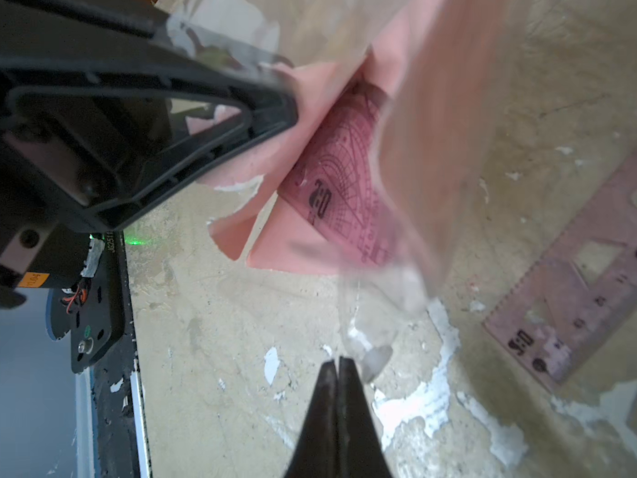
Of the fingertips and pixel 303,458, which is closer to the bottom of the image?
Pixel 303,458 is closer to the bottom edge than the fingertips.
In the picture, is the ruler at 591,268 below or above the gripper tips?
In the picture, the ruler at 591,268 is above the gripper tips.
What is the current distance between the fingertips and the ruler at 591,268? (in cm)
About 9.9cm straight-line.
